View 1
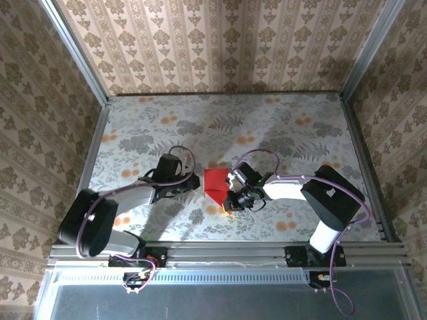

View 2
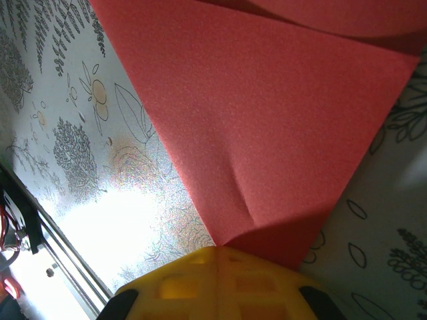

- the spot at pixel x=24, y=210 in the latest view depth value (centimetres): 25.4
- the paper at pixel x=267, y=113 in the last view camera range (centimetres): 6.1
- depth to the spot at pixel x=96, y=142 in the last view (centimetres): 12.7
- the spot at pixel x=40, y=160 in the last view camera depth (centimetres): 19.2
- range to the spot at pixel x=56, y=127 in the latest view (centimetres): 15.2
